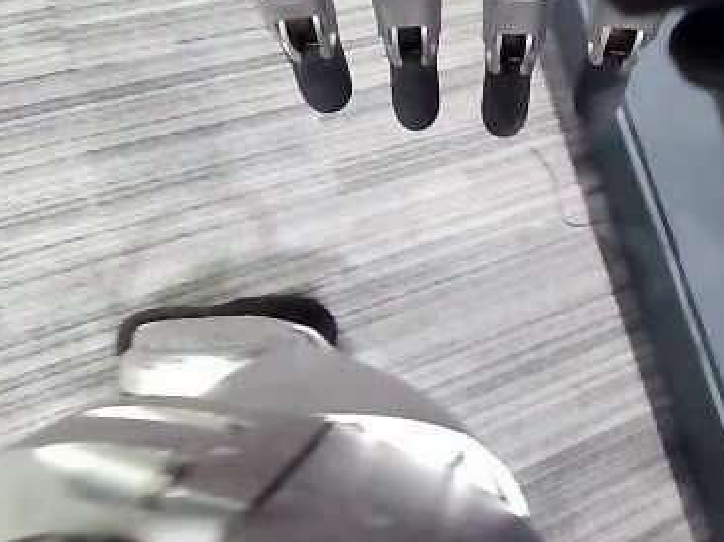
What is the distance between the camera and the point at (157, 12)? About 61.2 centimeters
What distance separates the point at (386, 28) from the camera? About 14.2 centimeters
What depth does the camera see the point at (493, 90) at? About 15.7 centimeters
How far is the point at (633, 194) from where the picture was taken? About 54.5 centimeters
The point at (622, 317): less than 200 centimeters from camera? Yes
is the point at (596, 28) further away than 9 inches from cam No
